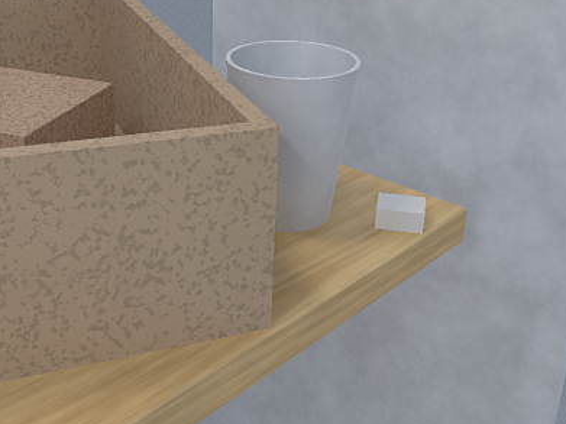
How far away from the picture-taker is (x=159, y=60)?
1.911 ft

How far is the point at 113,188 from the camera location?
16.02 inches

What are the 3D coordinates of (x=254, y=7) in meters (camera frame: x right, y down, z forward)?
(-0.036, -0.254, 1.059)

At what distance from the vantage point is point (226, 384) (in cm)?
45.9

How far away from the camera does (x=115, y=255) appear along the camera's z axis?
1.387ft

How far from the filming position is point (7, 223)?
15.50 inches

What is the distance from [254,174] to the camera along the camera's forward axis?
0.43m

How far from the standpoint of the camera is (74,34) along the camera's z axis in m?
0.76

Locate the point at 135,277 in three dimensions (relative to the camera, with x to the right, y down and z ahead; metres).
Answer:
(-0.075, 0.033, 0.433)

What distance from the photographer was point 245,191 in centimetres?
43.6

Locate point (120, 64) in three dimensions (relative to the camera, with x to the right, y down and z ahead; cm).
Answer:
(-13.3, -12.1, 70.1)

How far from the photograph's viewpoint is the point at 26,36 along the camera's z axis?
2.432 ft
